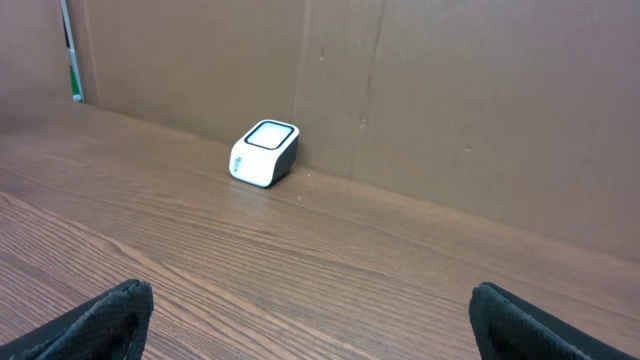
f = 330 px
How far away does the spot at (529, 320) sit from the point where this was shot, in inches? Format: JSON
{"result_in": 2.8}

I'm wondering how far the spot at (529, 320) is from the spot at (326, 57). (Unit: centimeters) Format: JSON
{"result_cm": 59.6}

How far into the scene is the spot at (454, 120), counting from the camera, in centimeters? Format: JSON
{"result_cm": 55.5}

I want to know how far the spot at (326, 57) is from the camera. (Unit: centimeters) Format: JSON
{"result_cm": 60.8}

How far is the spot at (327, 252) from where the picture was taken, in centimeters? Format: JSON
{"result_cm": 43.3}

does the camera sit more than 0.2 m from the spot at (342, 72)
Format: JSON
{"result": true}

